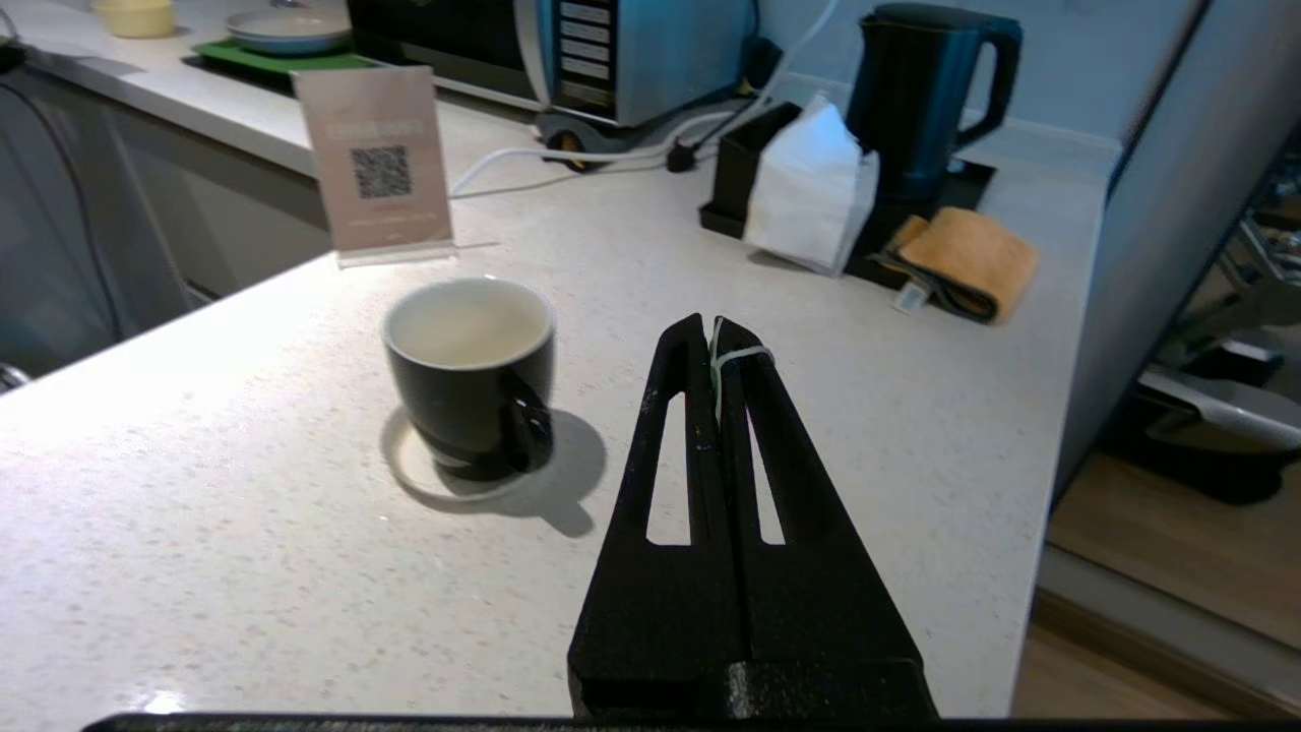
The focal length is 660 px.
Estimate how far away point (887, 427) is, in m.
0.453
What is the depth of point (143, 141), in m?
1.052
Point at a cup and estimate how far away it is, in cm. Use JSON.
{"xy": [470, 372], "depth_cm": 32.6}
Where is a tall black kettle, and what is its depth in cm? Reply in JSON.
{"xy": [921, 96], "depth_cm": 68.1}
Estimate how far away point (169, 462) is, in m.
0.387
